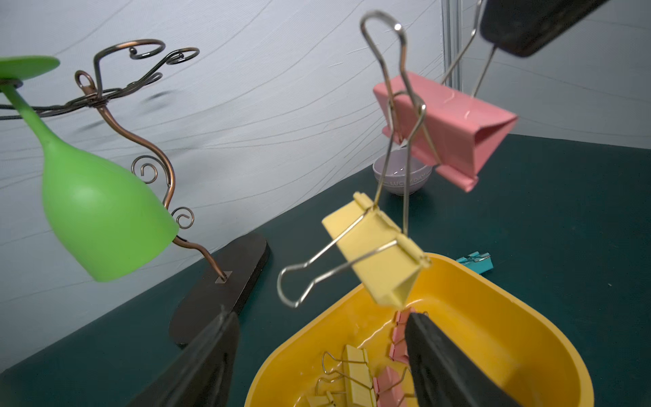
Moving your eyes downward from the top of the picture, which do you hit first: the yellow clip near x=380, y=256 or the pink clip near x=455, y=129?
the pink clip
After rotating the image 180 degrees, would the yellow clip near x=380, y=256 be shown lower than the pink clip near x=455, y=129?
no
